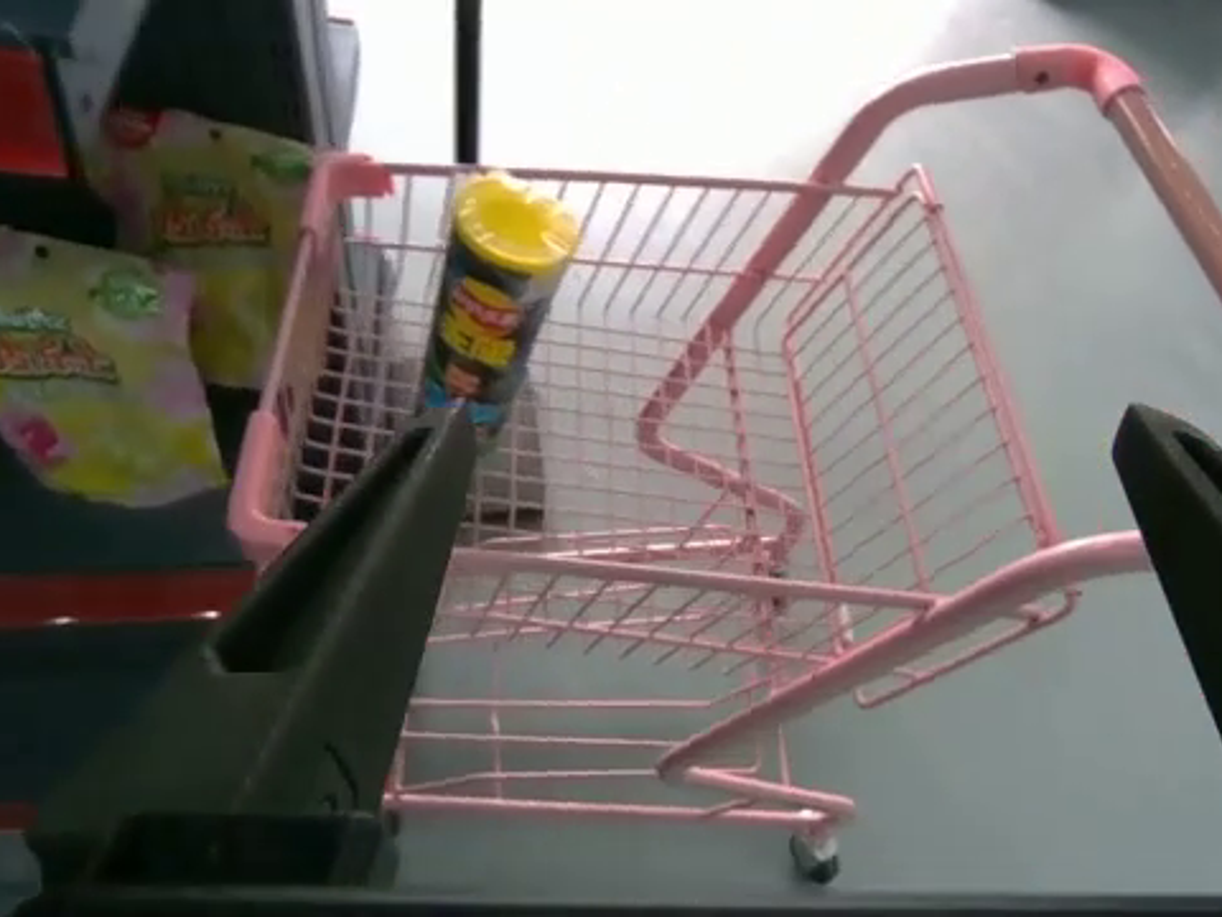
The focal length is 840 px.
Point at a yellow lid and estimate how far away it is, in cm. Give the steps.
Position in the image: (512, 220)
Edges: (456, 194), (568, 255)
Size in the image = sqrt((568 - 456)**2 + (255 - 194)**2) = 128 px
Real size ~ 6.7 cm
Distance from the camera = focal length * real size / size in the image = 840 * 6.7 / 128 = 44.0 cm
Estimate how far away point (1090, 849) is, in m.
1.235
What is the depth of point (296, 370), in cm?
50.2
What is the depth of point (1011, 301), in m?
1.894
